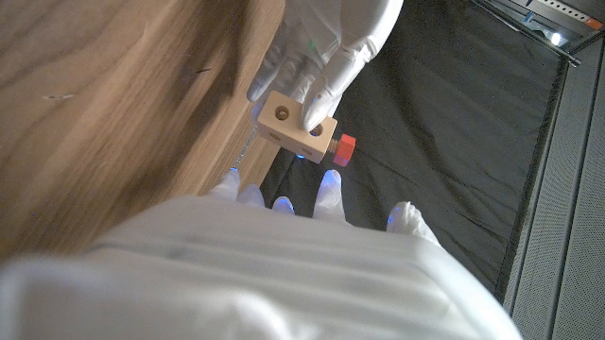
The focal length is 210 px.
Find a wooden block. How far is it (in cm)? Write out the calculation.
Location: (280, 128)
Endpoints: (262, 110), (328, 143)
Span in the image = √((328 - 262)² + (143 - 110)²) = 74 px
Actual span ≈ 6.1 cm
Depth = focal length × actual span / span in the image = 210 × 6.1 / 74 = 17.3 cm
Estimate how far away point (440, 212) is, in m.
0.69
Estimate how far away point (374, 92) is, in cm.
74.1
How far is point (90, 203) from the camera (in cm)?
16.1
